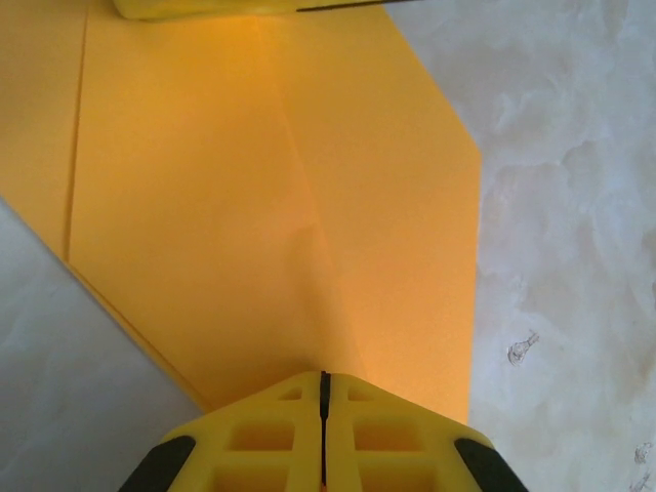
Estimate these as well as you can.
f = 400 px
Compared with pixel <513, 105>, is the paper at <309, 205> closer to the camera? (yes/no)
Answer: yes
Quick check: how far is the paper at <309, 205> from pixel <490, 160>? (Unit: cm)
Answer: 6.1 centimeters
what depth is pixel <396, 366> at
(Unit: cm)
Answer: 10.5 centimeters
